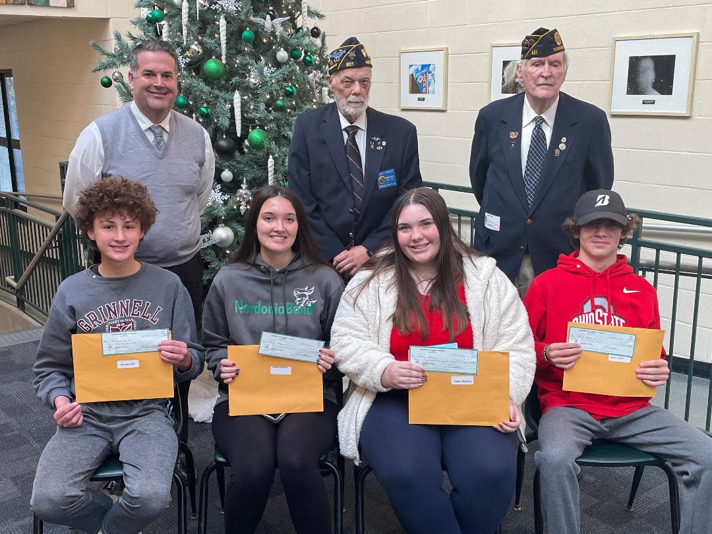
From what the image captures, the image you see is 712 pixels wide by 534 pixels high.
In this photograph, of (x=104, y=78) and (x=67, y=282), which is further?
(x=104, y=78)

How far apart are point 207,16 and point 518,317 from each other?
2600 millimetres

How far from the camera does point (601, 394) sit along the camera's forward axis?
2.23 metres

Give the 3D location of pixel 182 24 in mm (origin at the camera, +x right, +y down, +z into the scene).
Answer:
(-982, -1375, 3641)

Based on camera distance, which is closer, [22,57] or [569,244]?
[569,244]

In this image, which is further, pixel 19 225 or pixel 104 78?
pixel 19 225

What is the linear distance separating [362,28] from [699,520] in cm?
483

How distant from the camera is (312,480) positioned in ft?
6.82

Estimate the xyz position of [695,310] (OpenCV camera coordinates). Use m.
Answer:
(1.61, 0.21, 3.04)

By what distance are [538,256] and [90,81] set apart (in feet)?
19.2

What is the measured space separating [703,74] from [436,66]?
2.04 meters

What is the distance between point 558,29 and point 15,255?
16.3 ft

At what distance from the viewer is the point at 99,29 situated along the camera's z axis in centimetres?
659

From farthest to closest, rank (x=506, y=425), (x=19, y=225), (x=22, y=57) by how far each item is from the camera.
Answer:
(x=22, y=57) > (x=19, y=225) > (x=506, y=425)

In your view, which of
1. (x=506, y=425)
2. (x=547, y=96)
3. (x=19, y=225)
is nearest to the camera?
(x=506, y=425)

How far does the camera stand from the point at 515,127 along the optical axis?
272cm

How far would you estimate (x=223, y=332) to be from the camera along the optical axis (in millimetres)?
2396

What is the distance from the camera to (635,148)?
4.28 metres

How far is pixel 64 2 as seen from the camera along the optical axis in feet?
20.0

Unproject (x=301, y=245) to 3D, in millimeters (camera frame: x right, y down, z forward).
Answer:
(-207, -81, 2438)

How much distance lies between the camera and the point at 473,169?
3.01 m

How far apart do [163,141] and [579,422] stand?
197cm

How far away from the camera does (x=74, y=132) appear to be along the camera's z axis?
288 inches
